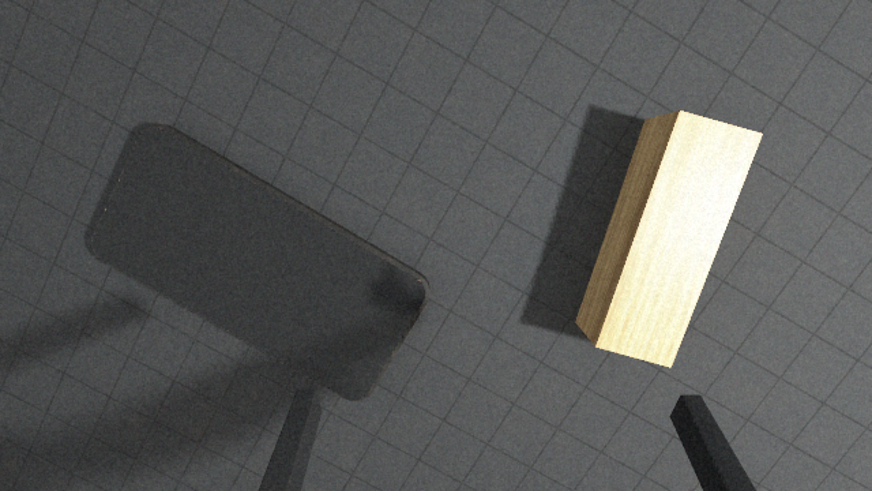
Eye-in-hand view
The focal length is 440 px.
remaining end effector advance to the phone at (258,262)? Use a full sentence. In the pointing direction, the distance still to close between the jaws and the phone at (258,262) is 0.081 m.
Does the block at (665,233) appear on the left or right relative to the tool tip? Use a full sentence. To bring the tool in line with the block at (665,233), nudge it right.
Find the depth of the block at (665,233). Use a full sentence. The distance from the camera to the block at (665,233) is 0.171 m.
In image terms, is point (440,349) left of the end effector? Yes
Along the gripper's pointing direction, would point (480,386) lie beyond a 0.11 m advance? No
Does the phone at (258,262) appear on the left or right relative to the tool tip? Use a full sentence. Measured against the claw, the phone at (258,262) lies left.
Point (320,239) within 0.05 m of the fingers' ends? No
